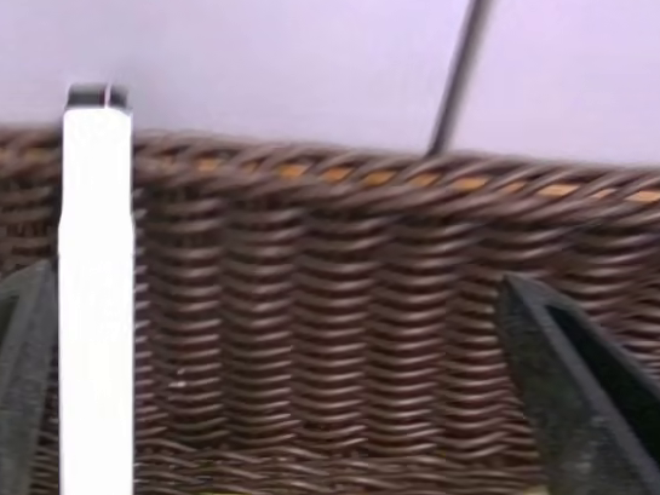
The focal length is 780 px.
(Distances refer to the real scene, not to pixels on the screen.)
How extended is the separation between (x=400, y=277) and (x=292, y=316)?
31 mm

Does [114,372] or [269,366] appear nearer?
[114,372]

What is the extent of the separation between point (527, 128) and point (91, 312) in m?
0.108

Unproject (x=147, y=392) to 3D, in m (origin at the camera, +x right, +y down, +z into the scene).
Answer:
(-0.055, 0.044, 0.227)

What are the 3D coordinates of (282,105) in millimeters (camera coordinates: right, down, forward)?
(-12, -32, 185)

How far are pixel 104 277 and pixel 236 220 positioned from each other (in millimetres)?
40

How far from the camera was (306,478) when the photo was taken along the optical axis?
23.3cm

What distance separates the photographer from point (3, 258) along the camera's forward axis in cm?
19.5

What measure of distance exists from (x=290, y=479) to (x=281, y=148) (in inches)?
4.07

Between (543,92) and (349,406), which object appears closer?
(543,92)

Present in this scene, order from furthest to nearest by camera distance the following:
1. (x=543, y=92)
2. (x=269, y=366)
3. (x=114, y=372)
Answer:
(x=269, y=366) → (x=543, y=92) → (x=114, y=372)

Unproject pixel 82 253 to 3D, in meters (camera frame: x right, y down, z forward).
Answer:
(-0.052, 0.001, 0.159)

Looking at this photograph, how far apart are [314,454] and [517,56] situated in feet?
0.423

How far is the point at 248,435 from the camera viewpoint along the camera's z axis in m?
0.237

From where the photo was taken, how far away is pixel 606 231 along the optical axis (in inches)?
7.68

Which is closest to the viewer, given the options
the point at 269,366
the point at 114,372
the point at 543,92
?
the point at 114,372

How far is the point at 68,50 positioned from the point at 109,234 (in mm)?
45

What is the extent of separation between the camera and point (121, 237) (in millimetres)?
162

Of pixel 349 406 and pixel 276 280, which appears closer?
pixel 276 280

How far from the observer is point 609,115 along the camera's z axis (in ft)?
0.619

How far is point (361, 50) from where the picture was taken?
175 millimetres

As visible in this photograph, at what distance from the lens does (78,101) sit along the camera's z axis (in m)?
0.181

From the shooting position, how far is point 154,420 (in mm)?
233
